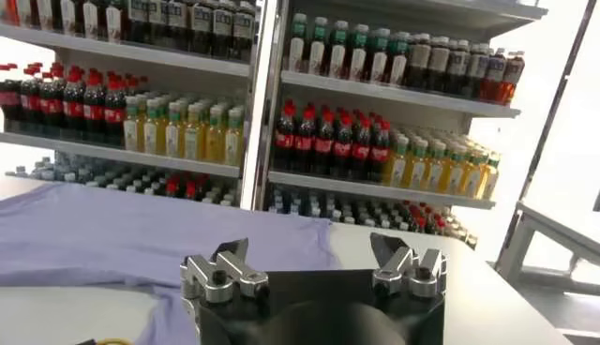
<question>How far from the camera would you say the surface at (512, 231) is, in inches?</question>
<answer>Estimated at 44.2 in.</answer>
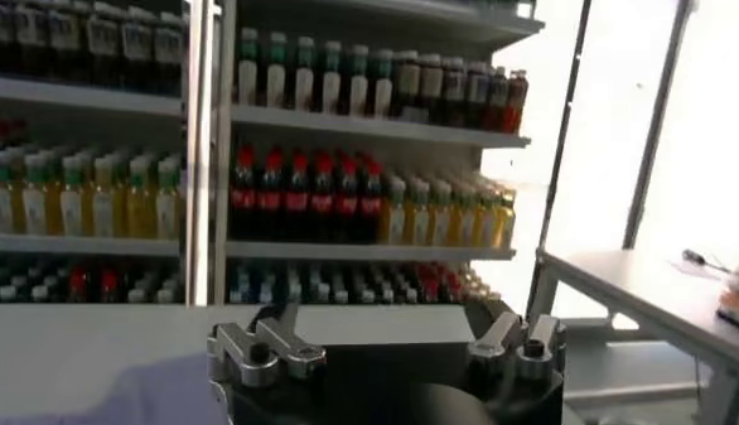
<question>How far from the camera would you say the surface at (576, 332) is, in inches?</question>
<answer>Estimated at 89.7 in.</answer>
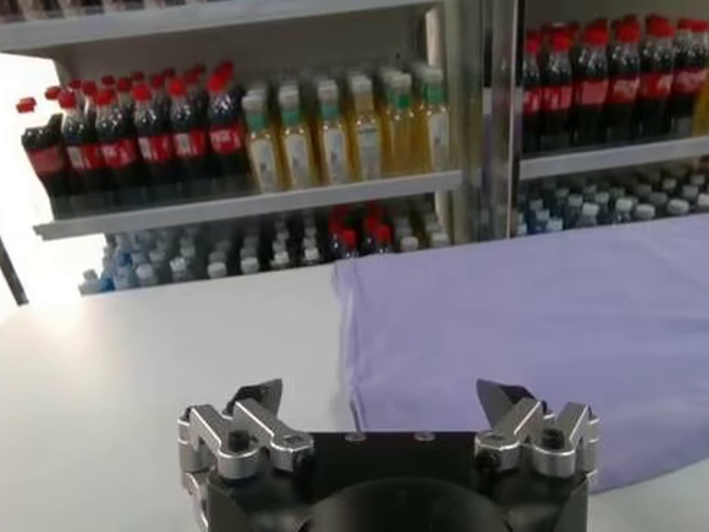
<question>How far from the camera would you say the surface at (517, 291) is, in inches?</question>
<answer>Estimated at 16.1 in.</answer>
